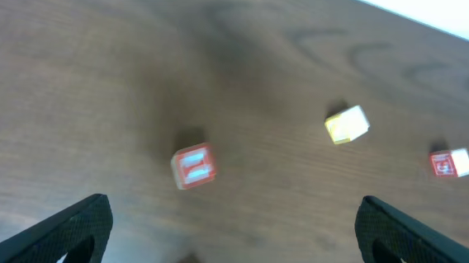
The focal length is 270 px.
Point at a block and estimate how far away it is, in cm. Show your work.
Location: (348, 124)
Edges: (329, 134), (365, 116)
Apparent span = sqrt((365 - 329)^2 + (134 - 116)^2) = 40 px
Real span: about 4.5 cm
Depth = focal length * real span / apparent span = 270 * 4.5 / 40 = 30.4 cm
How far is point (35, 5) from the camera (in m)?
0.257
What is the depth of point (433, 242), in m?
0.062
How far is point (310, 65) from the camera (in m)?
0.345
